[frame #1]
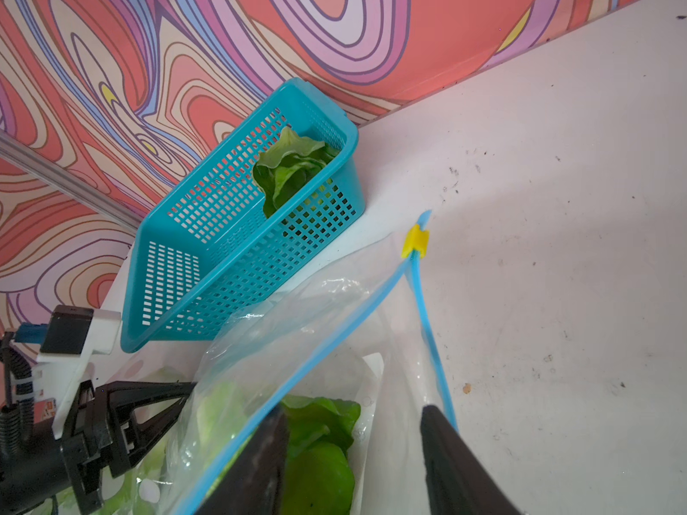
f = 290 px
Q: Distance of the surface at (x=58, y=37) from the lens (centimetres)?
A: Roughly 47.0 cm
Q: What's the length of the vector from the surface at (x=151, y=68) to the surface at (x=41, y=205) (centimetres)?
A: Roughly 44.7 cm
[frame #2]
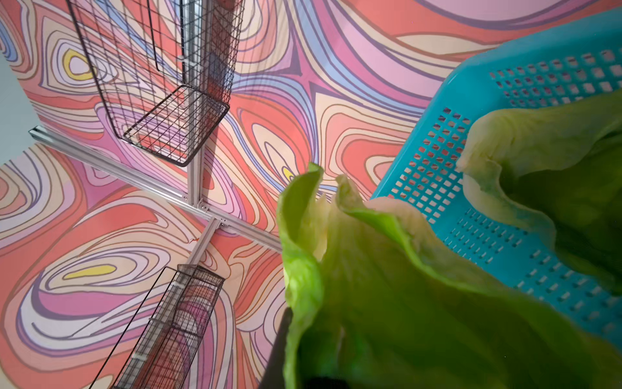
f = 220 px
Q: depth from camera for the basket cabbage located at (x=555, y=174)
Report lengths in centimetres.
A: Roughly 13.7 cm
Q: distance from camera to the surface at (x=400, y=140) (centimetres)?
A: Roughly 39.8 cm
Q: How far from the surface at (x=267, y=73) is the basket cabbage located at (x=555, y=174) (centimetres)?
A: Roughly 37.4 cm
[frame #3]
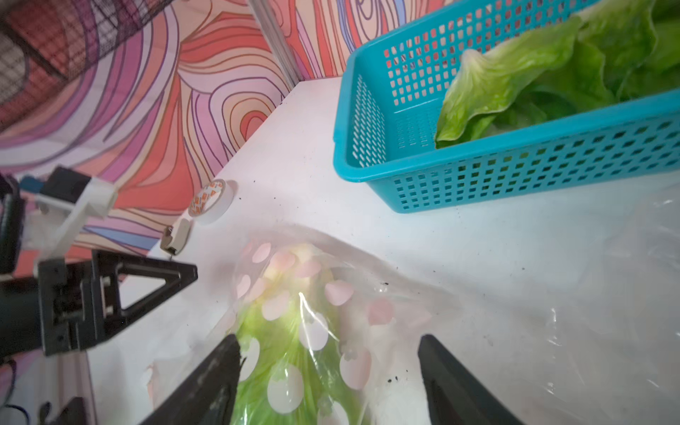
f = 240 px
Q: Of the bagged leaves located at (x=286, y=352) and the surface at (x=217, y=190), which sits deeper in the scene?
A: The surface at (x=217, y=190)
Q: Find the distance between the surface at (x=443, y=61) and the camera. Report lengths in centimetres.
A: Roughly 34.8 cm
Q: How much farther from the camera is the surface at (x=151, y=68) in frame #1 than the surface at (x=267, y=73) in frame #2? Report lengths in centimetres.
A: 11.2 cm
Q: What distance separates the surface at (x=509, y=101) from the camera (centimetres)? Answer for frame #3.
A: Roughly 18.3 cm
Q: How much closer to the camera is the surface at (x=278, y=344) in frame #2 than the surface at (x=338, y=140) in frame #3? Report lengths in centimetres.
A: 17.8 cm
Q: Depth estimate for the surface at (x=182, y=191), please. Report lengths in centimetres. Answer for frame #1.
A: Roughly 48.2 cm
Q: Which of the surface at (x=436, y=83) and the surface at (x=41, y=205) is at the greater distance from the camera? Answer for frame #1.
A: The surface at (x=41, y=205)
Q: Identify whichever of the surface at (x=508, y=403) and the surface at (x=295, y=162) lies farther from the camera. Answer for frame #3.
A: The surface at (x=295, y=162)
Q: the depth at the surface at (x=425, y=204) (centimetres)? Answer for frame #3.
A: Roughly 26.8 cm
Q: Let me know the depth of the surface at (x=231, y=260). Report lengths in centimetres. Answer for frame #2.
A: Roughly 69.7 cm
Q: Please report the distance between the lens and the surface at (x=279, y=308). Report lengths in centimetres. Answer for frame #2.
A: Roughly 68.7 cm
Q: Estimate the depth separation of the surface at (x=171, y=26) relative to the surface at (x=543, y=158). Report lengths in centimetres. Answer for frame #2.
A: Roughly 22.3 cm
